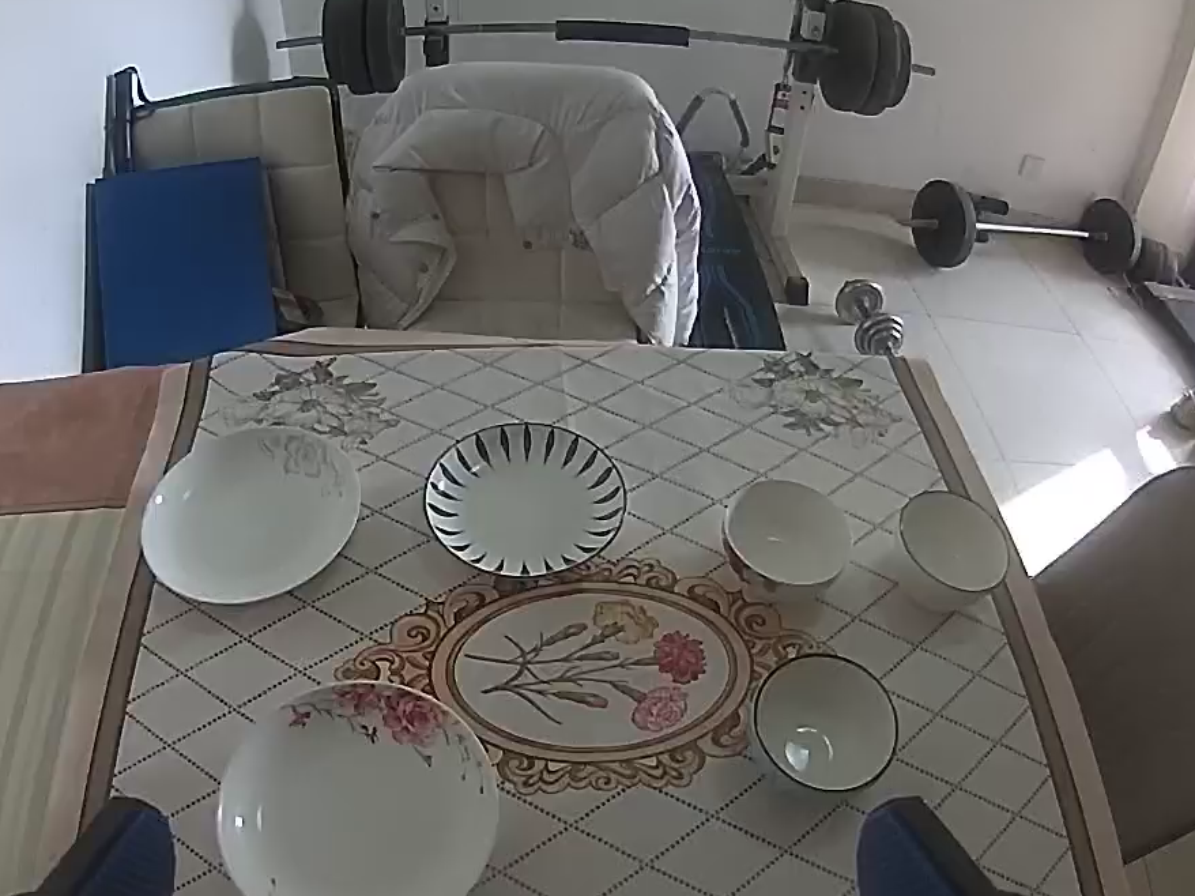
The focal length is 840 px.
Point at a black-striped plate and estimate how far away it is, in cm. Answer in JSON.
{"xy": [524, 501], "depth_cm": 78.5}
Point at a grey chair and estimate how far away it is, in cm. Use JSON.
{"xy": [1184, 644], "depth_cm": 67.5}
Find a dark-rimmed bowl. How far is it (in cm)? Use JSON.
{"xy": [822, 722], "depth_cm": 63.2}
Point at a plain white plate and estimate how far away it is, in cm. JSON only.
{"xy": [249, 515], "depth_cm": 78.0}
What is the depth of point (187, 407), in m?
0.87
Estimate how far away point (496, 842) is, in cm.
59.1
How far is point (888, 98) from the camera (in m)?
1.78
